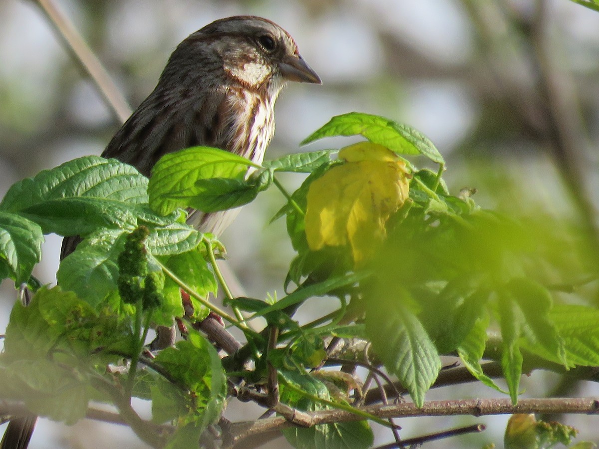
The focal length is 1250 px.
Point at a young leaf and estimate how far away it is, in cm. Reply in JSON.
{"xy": [379, 134], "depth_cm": 34.7}
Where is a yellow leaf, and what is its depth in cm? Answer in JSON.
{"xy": [356, 199], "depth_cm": 33.2}
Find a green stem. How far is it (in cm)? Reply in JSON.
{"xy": [333, 403], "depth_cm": 34.2}
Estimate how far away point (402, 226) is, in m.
0.326
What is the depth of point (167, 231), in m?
0.360
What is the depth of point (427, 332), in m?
0.316
